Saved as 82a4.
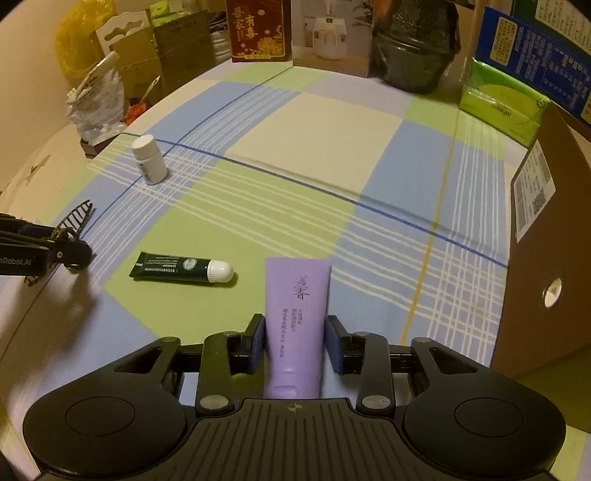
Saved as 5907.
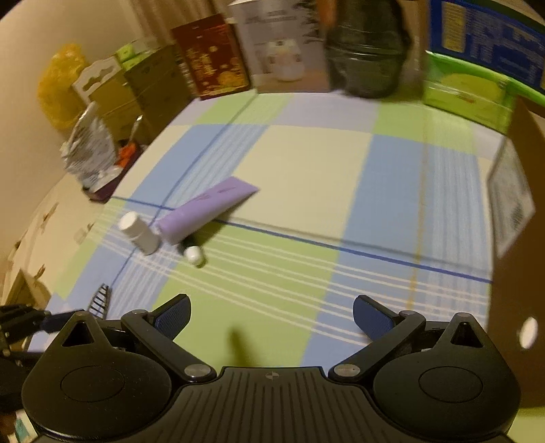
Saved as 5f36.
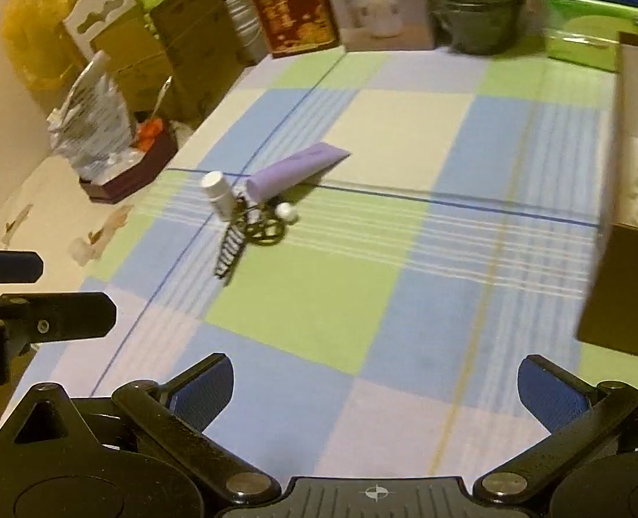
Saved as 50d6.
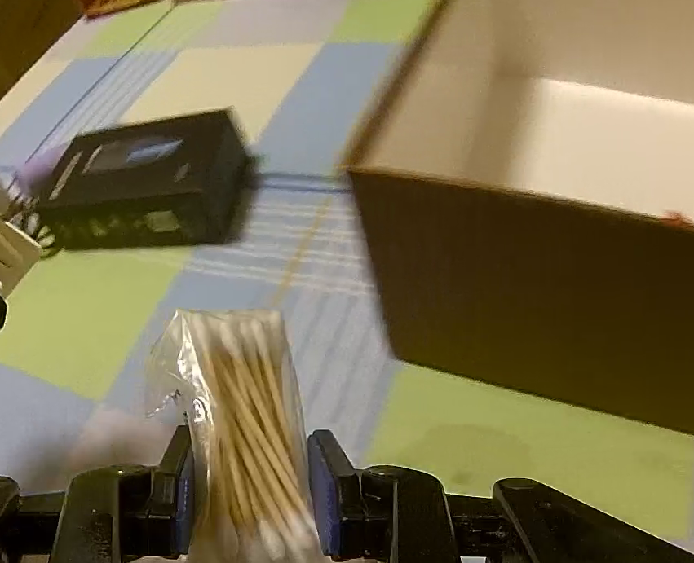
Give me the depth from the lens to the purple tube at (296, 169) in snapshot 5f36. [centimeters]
roughly 41.3 cm
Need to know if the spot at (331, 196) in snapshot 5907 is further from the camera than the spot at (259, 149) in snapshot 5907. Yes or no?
no
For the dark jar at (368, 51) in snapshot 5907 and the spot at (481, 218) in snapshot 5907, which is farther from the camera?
the dark jar at (368, 51) in snapshot 5907
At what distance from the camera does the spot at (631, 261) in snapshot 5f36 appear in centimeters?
roughly 17.8 cm
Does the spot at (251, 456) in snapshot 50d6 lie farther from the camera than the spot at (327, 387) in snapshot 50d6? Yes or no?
no
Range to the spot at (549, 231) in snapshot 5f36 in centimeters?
roughly 31.5 cm
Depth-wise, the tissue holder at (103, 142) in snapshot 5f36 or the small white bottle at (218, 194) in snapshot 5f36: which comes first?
the small white bottle
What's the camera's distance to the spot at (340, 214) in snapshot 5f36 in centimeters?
roughly 39.4 cm
